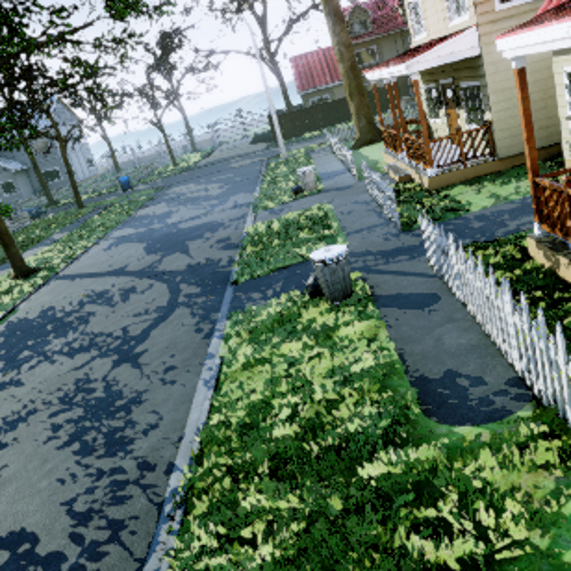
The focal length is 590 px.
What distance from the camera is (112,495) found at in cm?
686

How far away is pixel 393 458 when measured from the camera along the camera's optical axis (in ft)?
18.9

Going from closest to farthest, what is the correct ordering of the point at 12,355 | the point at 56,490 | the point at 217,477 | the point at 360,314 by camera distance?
1. the point at 217,477
2. the point at 56,490
3. the point at 360,314
4. the point at 12,355

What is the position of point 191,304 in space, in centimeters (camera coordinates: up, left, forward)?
(-42, 204, 1309)

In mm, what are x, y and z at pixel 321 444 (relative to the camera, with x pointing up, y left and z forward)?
(-1701, -398, 6358)

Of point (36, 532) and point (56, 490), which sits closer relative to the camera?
point (36, 532)

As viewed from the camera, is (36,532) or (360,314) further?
(360,314)

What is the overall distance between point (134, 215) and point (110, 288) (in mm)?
14580

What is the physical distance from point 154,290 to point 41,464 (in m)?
7.47

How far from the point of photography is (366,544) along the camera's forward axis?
4.90 meters

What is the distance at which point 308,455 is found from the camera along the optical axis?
6279mm

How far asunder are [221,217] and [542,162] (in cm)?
1159

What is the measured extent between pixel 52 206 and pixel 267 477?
47.9 metres

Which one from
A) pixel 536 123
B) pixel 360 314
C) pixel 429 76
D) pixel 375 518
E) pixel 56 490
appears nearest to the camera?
pixel 375 518

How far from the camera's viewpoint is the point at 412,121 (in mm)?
23517

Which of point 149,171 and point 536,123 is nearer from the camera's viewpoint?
point 536,123

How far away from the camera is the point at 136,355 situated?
11.0m

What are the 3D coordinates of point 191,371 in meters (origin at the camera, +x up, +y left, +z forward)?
(-1.40, 1.50, 9.66)

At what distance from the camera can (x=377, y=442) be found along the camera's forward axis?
6.36 meters

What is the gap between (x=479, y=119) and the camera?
17.1m

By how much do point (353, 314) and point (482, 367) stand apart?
2832 millimetres

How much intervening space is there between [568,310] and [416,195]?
9.51 meters

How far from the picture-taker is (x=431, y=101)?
22.3 m
